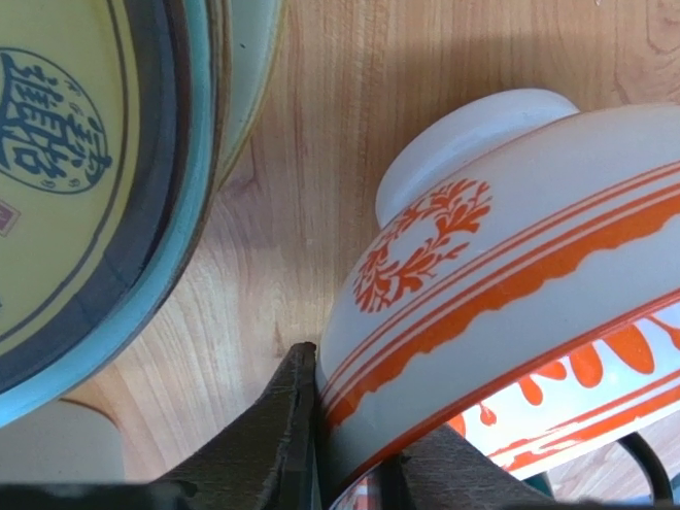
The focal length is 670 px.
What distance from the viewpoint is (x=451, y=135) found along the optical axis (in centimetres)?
12.9

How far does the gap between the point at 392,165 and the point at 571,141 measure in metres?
0.051

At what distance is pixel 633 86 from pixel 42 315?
0.129 meters

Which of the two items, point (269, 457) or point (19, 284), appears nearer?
point (269, 457)

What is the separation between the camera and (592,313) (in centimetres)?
7.7

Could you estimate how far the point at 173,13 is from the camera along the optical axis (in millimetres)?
76

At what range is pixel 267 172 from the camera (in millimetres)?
148

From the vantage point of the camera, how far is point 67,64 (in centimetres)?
8.5

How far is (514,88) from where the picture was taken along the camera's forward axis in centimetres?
14.2

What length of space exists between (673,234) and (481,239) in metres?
0.023

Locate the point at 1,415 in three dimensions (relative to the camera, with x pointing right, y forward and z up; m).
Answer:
(-0.066, 0.128, -0.031)

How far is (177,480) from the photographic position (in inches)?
3.00

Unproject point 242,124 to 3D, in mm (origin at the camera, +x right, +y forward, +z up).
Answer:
(-14, 99, 19)

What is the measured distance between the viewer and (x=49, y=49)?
0.084 m

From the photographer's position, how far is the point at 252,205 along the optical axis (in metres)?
0.155

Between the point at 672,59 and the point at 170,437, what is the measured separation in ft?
0.654

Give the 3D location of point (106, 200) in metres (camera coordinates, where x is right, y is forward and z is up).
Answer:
(-0.034, 0.097, 0.008)

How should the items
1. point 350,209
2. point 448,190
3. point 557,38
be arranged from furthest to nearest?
point 350,209 → point 557,38 → point 448,190

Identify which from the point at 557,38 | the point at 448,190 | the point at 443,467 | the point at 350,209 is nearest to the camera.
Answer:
the point at 443,467

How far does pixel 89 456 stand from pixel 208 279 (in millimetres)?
75

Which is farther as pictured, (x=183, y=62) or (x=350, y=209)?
(x=350, y=209)

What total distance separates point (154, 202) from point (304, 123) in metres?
0.052
